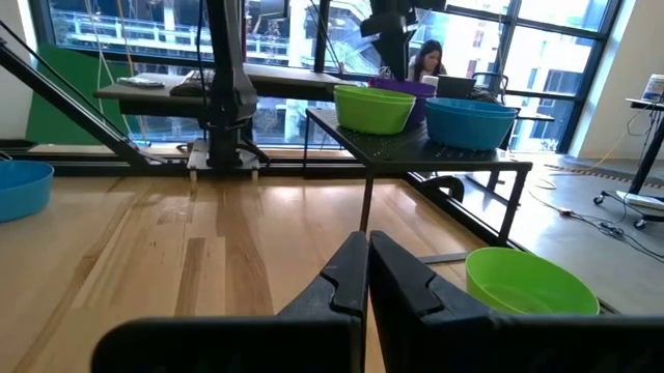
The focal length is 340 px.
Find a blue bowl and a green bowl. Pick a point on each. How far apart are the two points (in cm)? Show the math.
Blue bowl: at (469, 130), depth ≈ 42.8 cm
Green bowl: at (522, 285), depth ≈ 38.3 cm
Offset in the image plane ≈ 19.1 cm
Depth offset = 42.8 − 38.3 = 4.5 cm
Distance = √(offset in the image plane² + depth offset²) = √(19.1² + 4.5²) = 19.6 cm
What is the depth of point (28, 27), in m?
2.557
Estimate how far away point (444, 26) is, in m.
3.508
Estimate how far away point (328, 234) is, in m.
0.476
